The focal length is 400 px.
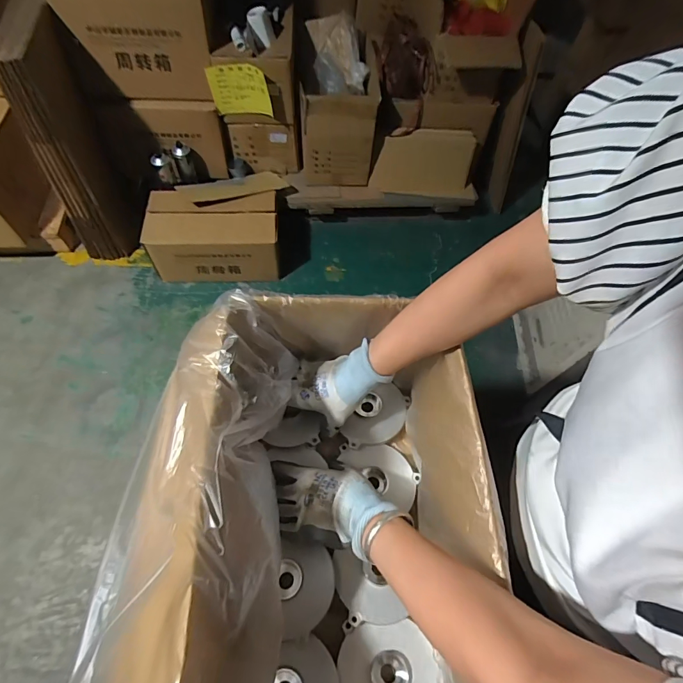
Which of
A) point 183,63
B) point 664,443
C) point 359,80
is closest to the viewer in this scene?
point 664,443

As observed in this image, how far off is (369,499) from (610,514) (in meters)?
0.222

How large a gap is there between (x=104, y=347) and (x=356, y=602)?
123.9cm

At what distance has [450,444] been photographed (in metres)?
0.406

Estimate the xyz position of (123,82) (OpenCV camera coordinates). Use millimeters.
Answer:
(-701, -830, 1269)

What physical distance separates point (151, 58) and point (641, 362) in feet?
5.058

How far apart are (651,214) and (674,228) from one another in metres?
0.016

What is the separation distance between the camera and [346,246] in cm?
173.7

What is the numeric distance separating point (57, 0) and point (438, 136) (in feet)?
4.064

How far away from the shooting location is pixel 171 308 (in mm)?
1420

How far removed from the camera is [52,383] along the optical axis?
4.175ft

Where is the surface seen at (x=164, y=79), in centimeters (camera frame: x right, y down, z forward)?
(-57.5, -84.8, 128.4)

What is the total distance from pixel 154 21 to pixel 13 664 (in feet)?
5.632

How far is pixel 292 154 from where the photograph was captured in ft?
5.018

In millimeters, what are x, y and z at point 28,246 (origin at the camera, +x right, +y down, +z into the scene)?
(-1148, -346, 1426)

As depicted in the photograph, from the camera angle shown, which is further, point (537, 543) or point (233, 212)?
point (233, 212)

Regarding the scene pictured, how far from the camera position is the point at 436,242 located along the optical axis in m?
1.751

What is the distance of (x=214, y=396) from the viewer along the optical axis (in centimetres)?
35.6

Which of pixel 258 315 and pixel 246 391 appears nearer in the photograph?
pixel 246 391

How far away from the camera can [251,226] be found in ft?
4.496

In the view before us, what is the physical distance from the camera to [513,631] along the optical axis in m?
0.258

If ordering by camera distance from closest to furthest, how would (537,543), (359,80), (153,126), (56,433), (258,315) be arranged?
(537,543) < (258,315) < (56,433) < (153,126) < (359,80)

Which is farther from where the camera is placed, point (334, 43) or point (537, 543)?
point (334, 43)
